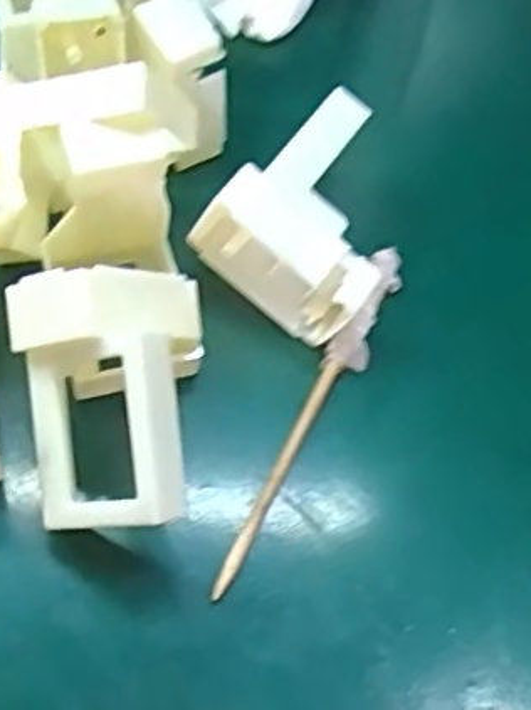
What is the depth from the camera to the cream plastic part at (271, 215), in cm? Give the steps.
Opposite edges: (371, 109), (225, 280)
Real span across the view ~ 10.5 cm
Span in pixels = sqrt((371 - 225)**2 + (280 - 109)**2) = 225 px
Focal length ~ 940 px
Distance = focal length * real span / span in pixels = 940 * 10.5 / 225 = 43.9 cm
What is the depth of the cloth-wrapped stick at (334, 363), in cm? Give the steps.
Opposite edges: (392, 247), (218, 601)
Real span across the view ~ 17.1 cm
Span in pixels = sqrt((392 - 218)**2 + (601 - 247)**2) = 394 px
Distance = focal length * real span / span in pixels = 940 * 17.1 / 394 = 40.8 cm
